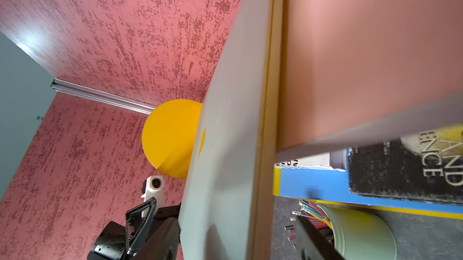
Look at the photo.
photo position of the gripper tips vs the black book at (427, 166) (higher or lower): lower
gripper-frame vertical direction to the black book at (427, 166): down
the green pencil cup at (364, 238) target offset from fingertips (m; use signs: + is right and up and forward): +0.245, -0.232, +0.147
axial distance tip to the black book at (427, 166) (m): 0.105
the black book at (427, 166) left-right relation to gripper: right
